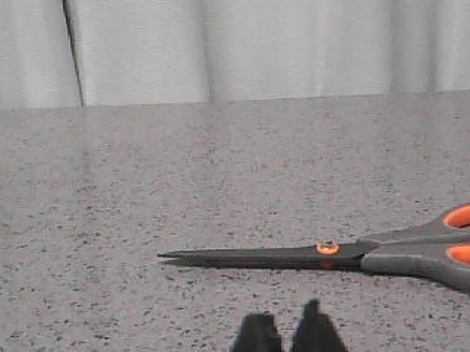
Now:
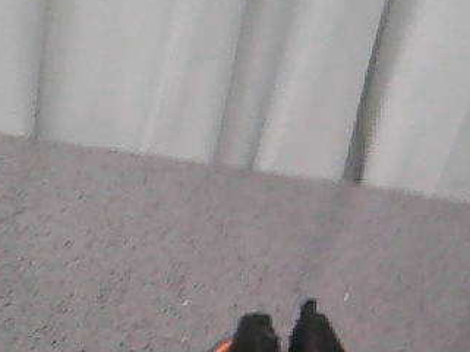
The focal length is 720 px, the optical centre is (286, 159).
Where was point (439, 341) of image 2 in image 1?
out of view
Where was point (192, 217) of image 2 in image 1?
[384, 133]
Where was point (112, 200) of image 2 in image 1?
[297, 131]
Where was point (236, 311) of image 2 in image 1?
[456, 194]
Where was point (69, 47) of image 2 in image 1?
[226, 4]
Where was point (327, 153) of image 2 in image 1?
out of view
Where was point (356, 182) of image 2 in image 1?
out of view
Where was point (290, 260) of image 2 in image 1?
out of view
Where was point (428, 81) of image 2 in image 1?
out of view
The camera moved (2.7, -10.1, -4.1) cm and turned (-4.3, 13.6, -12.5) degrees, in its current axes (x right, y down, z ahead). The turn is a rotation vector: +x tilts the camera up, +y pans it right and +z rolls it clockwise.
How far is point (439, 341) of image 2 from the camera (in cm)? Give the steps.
In image 1: out of view, so can't triangulate
Depth ≈ 51.1 cm
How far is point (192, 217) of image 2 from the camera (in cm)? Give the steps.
In image 1: (384, 133)
Lens distortion: small
With the camera's turn undone = (384, 133) rotated by (4.3, -13.6, 12.5) degrees = (223, 82)
Parallax in y = 82 - 217 = -135 px
Pixels from centre = 82 - 159 = -77 px
Depth = (focal length · move down - pixels from centre · move ahead) / parallax = (720 · (-10.1) - (-77) · (-4.1)) / (-135) = (-7272 - 315.7) / (-135) = -7587.7 / (-135) = 56.2 cm
